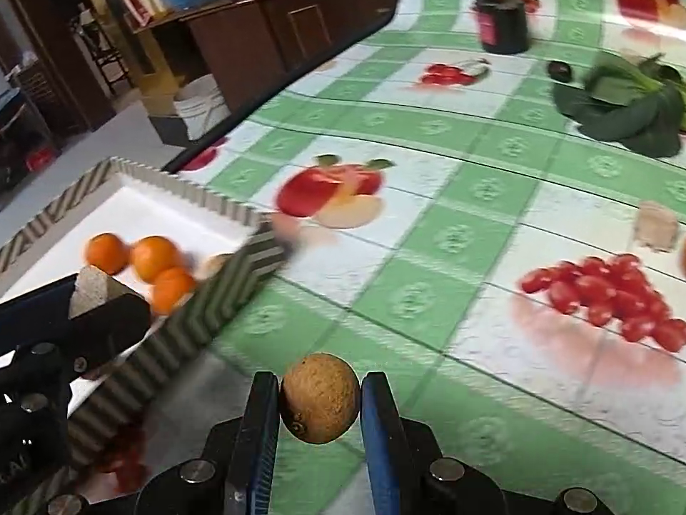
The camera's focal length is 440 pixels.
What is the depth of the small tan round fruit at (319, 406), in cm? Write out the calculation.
True size ≈ 2.5 cm
Edges: (319, 353), (319, 443)
Apparent size = 443 − 353 = 90 px
Depth = focal length × true size / apparent size = 440 × 2.5 / 90 = 12.2 cm
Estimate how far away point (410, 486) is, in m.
0.08
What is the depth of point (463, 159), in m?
0.29
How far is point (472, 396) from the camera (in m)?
0.18
